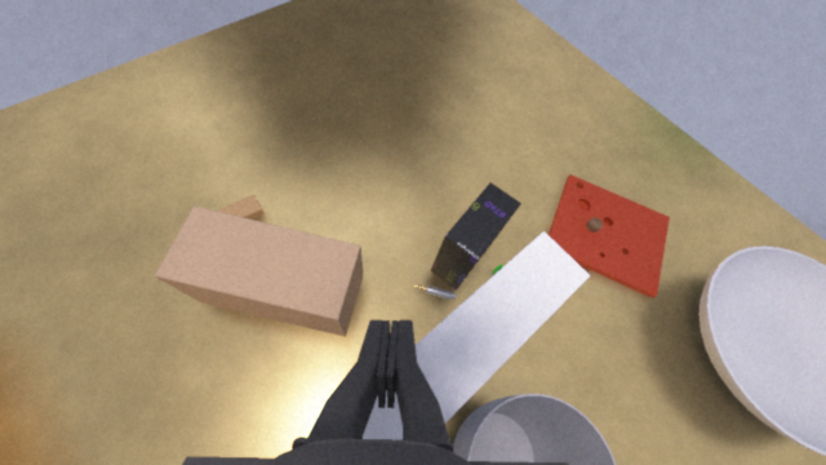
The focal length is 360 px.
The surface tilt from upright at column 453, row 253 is 0 degrees.
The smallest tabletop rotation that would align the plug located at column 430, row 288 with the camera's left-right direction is 15 degrees.
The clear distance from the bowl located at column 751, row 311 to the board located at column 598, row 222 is 1.4 inches.
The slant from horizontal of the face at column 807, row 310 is 37 degrees.
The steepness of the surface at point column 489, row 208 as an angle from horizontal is 0 degrees.
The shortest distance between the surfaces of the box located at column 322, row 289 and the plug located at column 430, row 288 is 2.1 inches.
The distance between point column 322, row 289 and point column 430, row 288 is 4.8 inches.
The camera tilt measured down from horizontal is 64 degrees.
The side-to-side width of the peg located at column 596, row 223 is 0.6 inches.
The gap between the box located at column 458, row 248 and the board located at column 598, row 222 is 2.3 inches.
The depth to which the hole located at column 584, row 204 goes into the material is 0.2 inches.
